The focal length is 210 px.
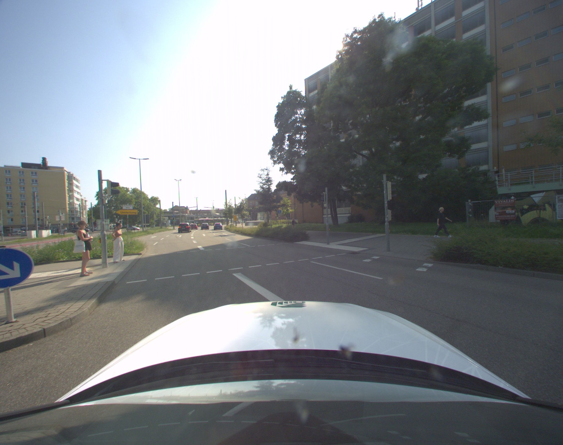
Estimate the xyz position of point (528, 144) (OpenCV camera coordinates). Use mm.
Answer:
(6707, -2086, 5806)

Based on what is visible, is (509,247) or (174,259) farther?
(174,259)

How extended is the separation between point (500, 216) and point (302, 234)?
12.3 m

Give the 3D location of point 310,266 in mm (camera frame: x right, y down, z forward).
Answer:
(847, 1523, 7164)

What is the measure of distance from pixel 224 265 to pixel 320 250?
17.3 feet

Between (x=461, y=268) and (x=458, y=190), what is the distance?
18945 millimetres

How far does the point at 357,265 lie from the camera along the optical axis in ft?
23.0

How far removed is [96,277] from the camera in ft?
20.7

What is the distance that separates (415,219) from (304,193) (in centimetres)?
1645

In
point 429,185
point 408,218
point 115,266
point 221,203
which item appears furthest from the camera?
point 221,203

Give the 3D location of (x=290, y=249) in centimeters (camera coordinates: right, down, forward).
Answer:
(28, 156, 1200)

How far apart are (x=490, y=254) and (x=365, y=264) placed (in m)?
3.46

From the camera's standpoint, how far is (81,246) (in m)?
6.54

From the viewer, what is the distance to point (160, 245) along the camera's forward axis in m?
15.6

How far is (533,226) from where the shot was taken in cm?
1145

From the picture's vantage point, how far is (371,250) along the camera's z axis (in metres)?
10.0

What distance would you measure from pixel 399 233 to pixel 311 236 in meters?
6.84

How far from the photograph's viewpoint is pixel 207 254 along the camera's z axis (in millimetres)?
10647

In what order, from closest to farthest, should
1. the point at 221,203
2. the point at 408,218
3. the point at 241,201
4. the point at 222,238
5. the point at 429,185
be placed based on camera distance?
the point at 429,185 → the point at 222,238 → the point at 408,218 → the point at 241,201 → the point at 221,203

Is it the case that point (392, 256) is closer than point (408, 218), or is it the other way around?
point (392, 256)

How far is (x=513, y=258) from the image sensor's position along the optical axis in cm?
571

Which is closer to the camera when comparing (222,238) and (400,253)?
(400,253)

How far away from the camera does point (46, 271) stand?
3.56 meters
